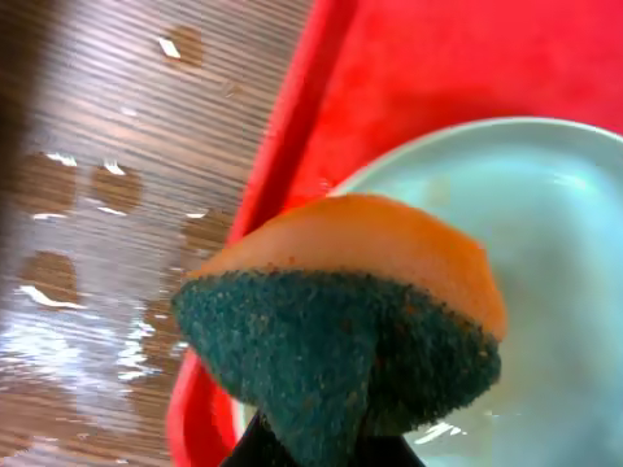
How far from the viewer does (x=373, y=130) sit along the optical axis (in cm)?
14.7

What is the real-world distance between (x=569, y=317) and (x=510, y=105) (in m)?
0.09

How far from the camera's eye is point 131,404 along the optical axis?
170mm

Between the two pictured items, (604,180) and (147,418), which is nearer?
(604,180)

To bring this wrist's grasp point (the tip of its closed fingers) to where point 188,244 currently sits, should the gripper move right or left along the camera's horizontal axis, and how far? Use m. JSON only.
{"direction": "left", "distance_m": 0.047}

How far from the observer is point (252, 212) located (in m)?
0.14

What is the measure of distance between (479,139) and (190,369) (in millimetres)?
130

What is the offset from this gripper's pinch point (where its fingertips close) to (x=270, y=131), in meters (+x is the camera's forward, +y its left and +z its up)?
(0.038, 0.015, 0.066)

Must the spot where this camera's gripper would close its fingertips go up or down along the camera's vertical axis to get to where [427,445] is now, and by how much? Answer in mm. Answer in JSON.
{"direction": "down", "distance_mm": 51}

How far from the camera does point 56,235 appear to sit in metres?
0.15

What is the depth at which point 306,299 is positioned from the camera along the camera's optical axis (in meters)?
0.06

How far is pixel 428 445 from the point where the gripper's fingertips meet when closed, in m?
0.10

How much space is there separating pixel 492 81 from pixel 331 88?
0.06m

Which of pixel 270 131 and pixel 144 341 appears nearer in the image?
pixel 270 131

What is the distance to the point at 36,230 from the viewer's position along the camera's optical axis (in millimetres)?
153

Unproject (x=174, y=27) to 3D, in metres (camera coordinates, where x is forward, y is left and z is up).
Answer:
(0.140, 0.045, 0.068)

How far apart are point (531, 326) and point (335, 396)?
130 millimetres

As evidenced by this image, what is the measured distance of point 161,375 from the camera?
0.550ft

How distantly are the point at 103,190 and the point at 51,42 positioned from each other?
50 mm

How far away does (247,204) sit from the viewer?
138 mm

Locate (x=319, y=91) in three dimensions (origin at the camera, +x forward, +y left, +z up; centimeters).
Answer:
(14.2, -0.3, 4.8)

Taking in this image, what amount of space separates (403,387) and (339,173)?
0.10m

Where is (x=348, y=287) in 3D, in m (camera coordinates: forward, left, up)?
(0.061, -0.005, -0.008)

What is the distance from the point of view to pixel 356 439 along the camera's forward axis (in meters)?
0.06
